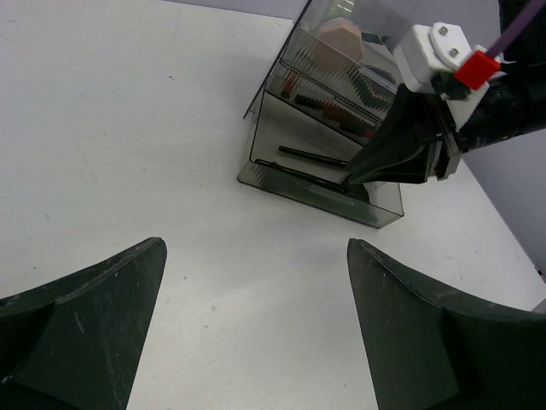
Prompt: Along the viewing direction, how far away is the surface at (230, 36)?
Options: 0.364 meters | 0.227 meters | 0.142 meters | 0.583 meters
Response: 0.583 meters

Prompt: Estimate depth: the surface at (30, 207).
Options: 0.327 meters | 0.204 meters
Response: 0.327 meters

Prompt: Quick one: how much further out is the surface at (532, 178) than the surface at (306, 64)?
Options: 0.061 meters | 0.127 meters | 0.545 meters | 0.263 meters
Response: 0.263 meters

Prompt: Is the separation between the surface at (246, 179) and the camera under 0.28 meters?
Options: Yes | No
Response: No

